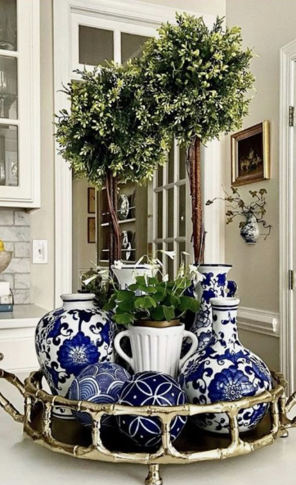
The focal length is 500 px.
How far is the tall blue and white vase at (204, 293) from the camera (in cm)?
82.9
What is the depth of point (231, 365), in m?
0.69
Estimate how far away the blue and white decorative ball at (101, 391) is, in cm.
68.4
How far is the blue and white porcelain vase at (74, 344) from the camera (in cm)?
76.8
